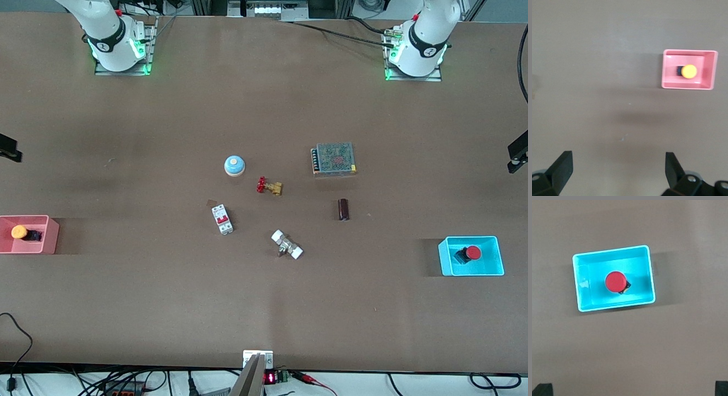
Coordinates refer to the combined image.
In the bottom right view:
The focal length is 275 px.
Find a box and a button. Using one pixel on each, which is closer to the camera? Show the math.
Box: pixel (640, 286), depth ≈ 57.8 cm
Button: pixel (614, 282), depth ≈ 50.0 cm
Comparison: 50.0 < 57.8
Answer: button
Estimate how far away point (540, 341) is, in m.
0.576
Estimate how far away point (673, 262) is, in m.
0.578
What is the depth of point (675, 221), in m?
0.581
